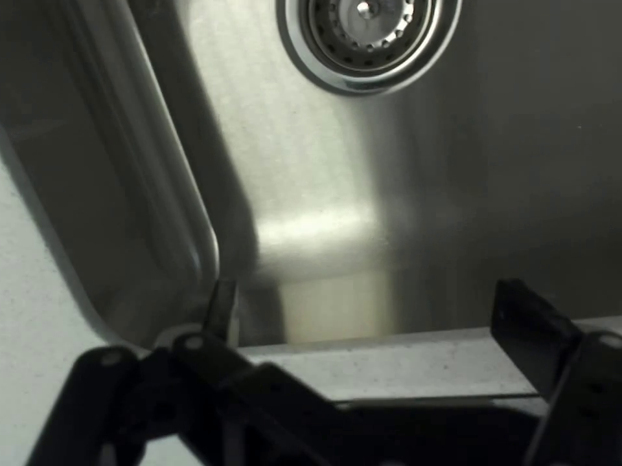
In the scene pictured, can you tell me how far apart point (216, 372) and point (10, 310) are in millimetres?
254

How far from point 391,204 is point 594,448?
0.303 meters

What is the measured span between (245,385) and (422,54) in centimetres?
31.0

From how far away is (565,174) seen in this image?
0.342m

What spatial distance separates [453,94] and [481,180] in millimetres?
66

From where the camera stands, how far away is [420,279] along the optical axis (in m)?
0.371

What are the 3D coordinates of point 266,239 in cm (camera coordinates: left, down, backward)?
(3.8, 0.6, -40.0)

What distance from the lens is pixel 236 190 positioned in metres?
0.392

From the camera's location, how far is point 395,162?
0.367 meters

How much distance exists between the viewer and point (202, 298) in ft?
1.258

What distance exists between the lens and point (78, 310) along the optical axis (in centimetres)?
27.9

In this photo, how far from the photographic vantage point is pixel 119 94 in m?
0.346

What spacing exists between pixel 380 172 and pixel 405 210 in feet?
0.116

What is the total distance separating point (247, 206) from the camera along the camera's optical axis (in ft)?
1.297

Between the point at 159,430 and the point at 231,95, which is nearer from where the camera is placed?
the point at 159,430

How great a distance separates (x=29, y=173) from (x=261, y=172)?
0.175 metres

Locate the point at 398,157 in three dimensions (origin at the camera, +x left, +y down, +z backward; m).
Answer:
(-0.065, -0.057, -0.366)

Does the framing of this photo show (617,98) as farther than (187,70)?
No

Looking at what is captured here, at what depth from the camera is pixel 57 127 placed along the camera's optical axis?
300 millimetres

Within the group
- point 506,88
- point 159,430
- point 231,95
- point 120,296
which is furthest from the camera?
point 231,95

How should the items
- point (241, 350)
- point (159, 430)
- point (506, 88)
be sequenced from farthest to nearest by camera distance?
point (506, 88)
point (241, 350)
point (159, 430)

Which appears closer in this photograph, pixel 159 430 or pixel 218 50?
pixel 159 430

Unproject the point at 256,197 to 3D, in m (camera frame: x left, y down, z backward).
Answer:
(0.045, -0.029, -0.393)
